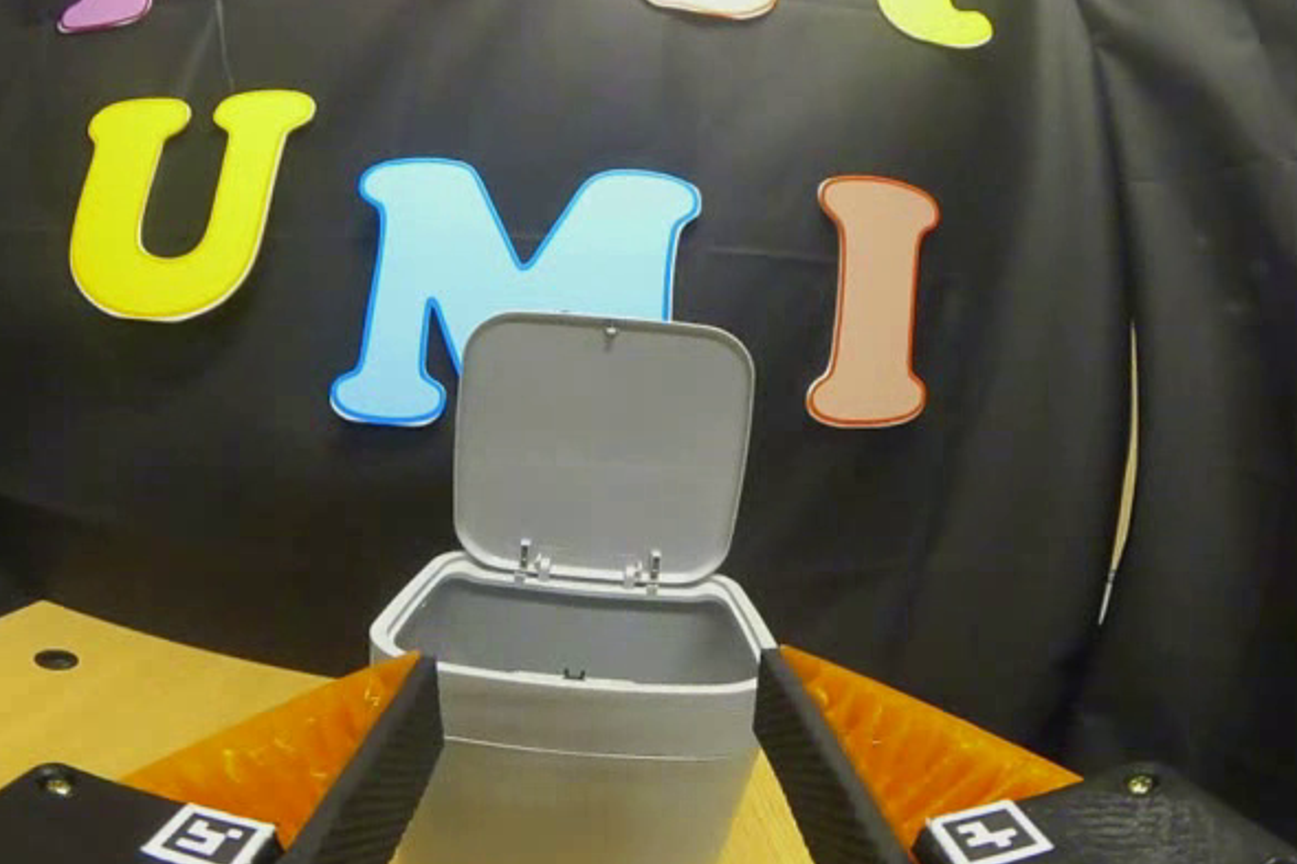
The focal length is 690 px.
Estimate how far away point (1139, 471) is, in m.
0.631
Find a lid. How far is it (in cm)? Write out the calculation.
Location: (596, 401)
Edges: (456, 437), (743, 459)
Size in the image = √((743 − 456)² + (459 − 437)²) = 288 px
Real size ≈ 19.1 cm
Distance = focal length × real size ÷ size in the image = 690 × 19.1 ÷ 288 = 45.8 cm
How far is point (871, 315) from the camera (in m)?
0.709
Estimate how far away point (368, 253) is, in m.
0.674
